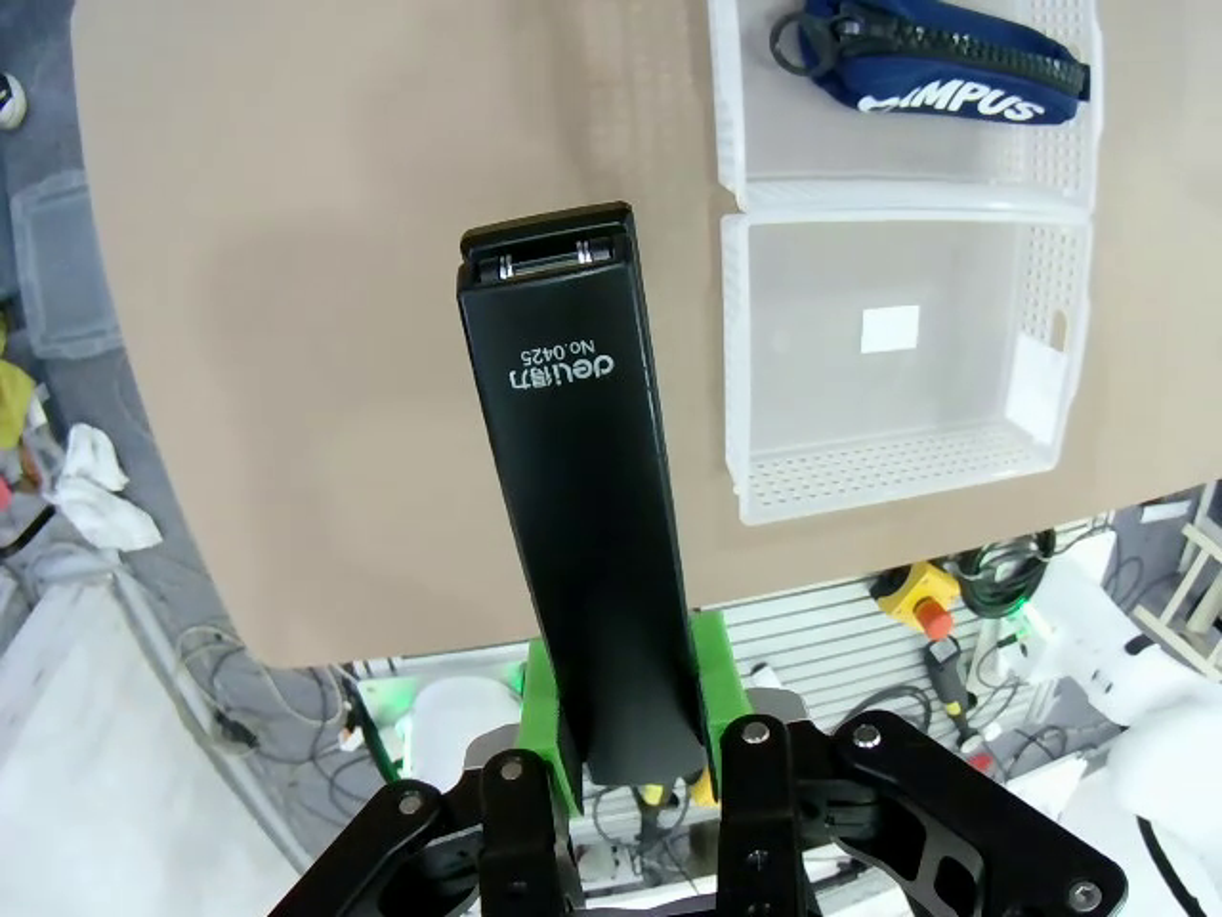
The single black stapler at (573,516) is roughly 0.03 m across.
From the viewpoint of this photo, the single black stapler at (573,516) is 0.11 m away.
